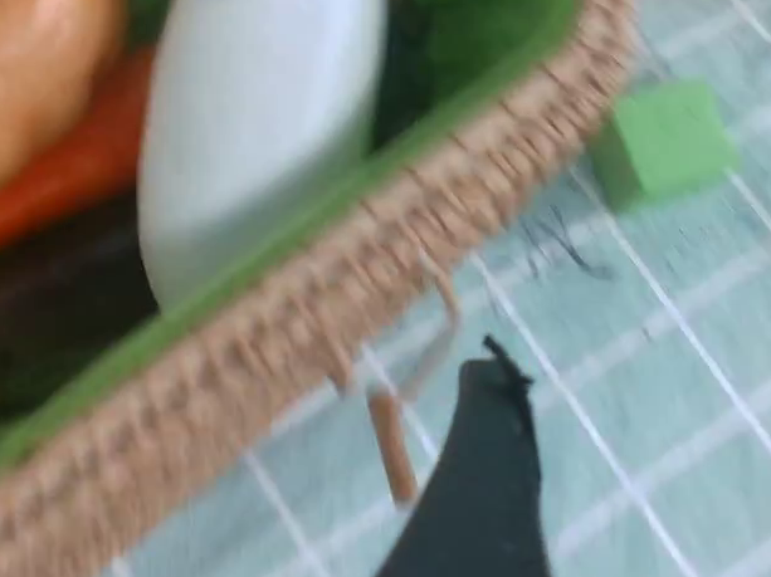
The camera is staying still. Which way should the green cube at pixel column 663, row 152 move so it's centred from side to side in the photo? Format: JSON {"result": "left"}
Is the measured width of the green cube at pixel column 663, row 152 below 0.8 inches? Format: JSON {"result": false}
